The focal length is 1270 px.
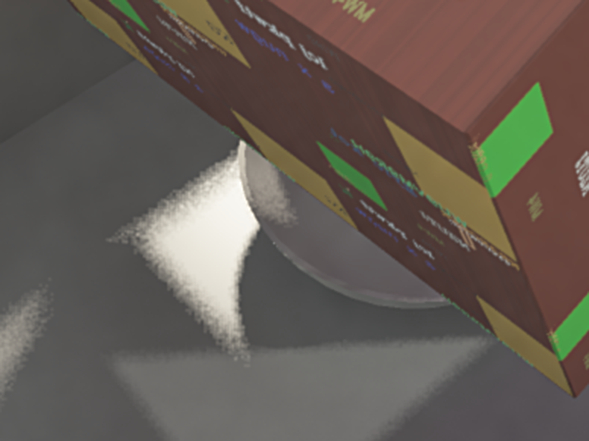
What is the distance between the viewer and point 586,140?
1.070 ft

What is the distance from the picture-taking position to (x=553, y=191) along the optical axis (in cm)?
33.0

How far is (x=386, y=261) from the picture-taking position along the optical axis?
631 mm

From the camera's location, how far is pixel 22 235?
2.094ft

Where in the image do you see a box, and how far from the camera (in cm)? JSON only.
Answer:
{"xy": [381, 61], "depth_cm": 29.1}

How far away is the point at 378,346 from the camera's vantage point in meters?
0.607

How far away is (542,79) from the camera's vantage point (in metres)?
0.288

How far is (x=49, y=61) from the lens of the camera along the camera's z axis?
0.659m

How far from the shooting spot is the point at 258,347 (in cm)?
60.4
